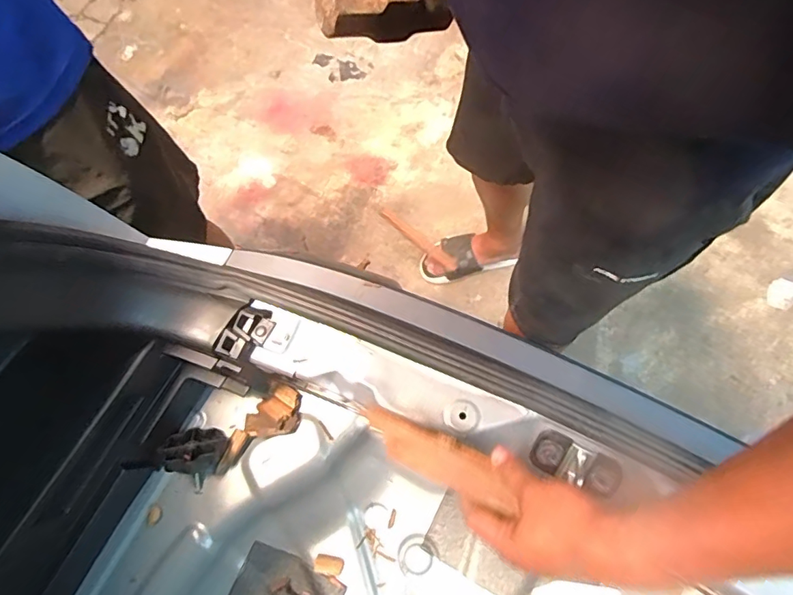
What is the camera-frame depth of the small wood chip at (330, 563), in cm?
70.3
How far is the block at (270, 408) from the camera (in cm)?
70.3
